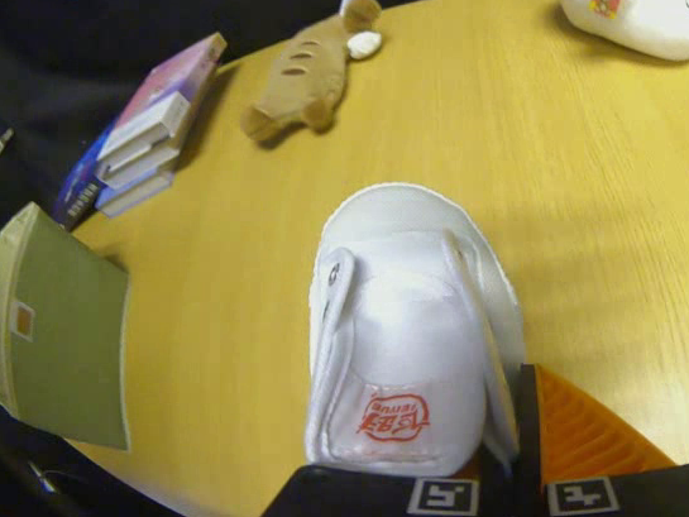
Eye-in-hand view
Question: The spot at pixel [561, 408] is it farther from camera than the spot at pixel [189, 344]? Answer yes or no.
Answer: no

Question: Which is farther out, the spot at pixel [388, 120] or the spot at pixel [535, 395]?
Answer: the spot at pixel [388, 120]

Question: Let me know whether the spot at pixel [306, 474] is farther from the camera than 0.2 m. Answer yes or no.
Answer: no

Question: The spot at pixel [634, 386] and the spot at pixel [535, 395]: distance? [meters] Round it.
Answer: 0.14 m

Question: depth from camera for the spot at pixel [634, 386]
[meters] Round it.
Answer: 0.19 m

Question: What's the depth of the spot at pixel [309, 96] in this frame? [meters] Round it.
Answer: 0.42 m

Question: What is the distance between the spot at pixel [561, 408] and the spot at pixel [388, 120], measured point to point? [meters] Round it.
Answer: 0.37 m

